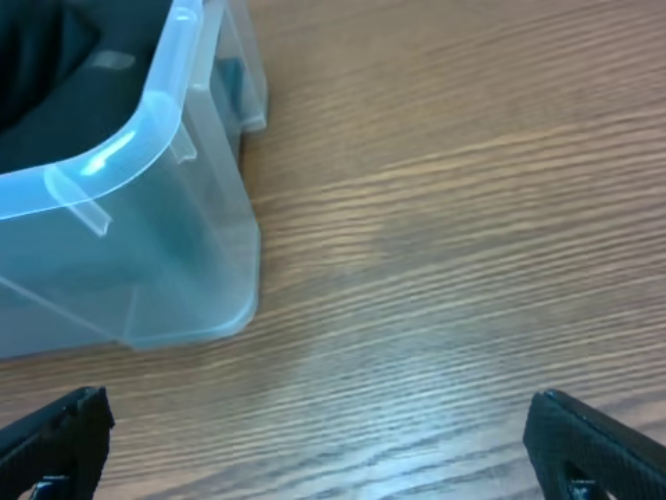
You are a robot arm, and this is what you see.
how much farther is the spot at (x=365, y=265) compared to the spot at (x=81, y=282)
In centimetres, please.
6.9 centimetres.
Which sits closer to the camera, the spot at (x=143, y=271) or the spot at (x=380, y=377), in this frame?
The spot at (x=143, y=271).
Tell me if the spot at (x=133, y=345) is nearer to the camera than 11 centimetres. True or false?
False.
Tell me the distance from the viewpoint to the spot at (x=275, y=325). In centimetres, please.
23.7 centimetres.
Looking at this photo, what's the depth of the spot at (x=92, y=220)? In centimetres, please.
13.9 centimetres.
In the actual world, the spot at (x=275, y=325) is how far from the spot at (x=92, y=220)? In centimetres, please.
11.9 centimetres.
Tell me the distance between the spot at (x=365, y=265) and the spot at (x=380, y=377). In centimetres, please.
6.3 centimetres.
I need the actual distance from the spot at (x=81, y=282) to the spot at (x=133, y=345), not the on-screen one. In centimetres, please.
7.2 centimetres.
